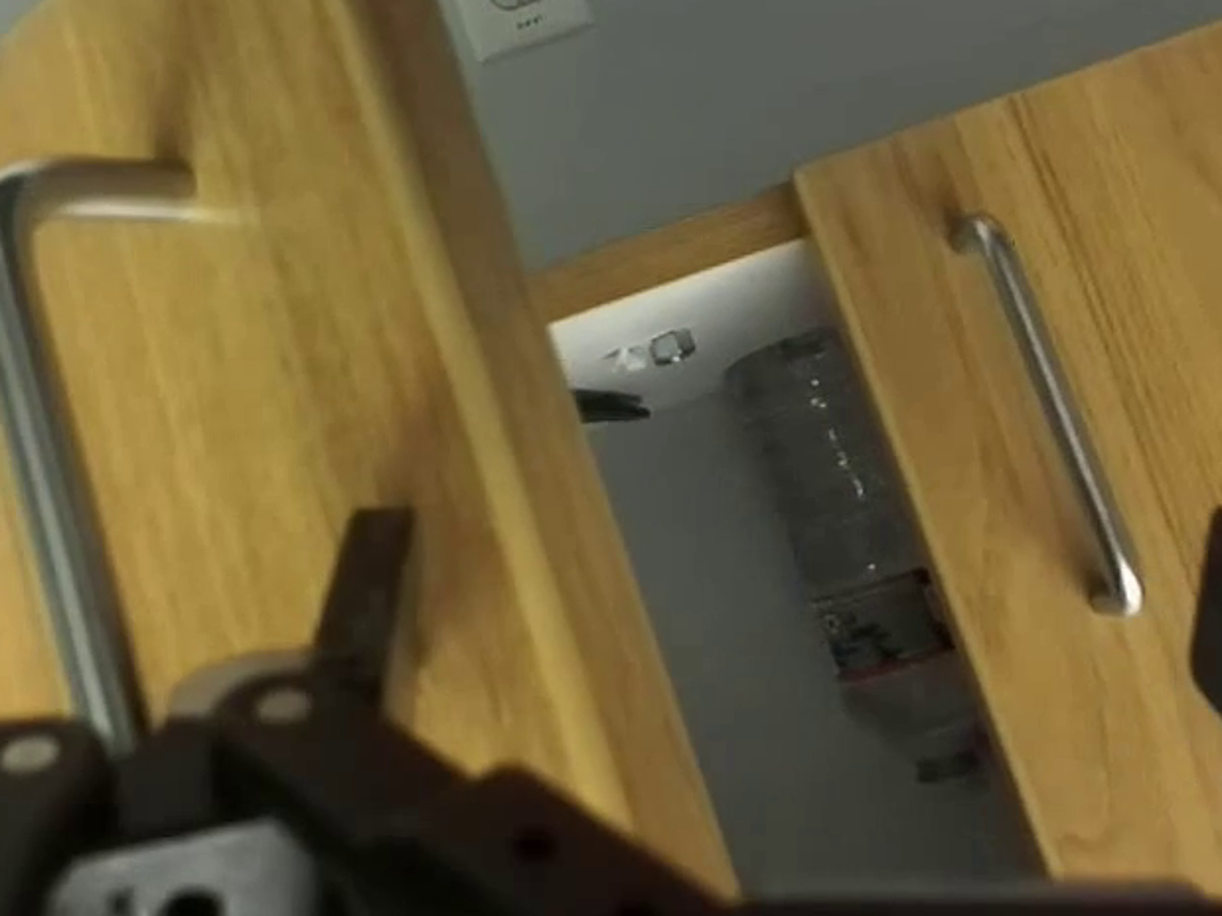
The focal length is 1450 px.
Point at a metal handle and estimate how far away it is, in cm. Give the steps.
Position in the image: (982, 235)
Edges: (971, 213), (1128, 614)
Apparent size = sqrt((1128 - 971)^2 + (614 - 213)^2) = 431 px
True size ≈ 10.9 cm
Depth = focal length * true size / apparent size = 1450 * 10.9 / 431 = 36.7 cm
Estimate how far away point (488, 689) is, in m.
0.148
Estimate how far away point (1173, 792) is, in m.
0.375
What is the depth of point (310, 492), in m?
0.162
